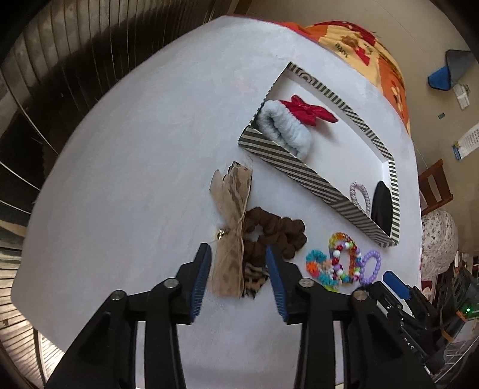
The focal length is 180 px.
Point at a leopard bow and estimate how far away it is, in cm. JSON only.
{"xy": [230, 239], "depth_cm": 15.2}
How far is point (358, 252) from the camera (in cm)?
22.0
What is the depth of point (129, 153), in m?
0.162
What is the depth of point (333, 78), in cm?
33.3
